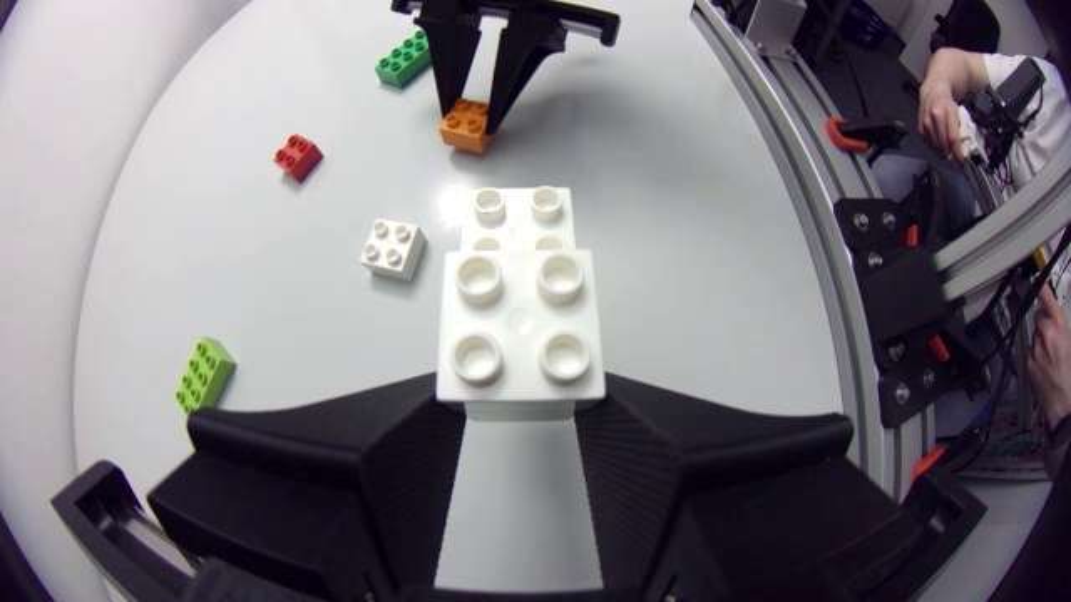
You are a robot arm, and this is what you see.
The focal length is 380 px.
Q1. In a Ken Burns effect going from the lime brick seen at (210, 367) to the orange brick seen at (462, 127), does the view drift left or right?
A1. right

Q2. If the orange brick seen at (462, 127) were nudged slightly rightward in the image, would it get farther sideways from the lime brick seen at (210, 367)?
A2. yes

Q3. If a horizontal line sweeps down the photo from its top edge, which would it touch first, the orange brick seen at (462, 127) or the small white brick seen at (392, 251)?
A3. the orange brick

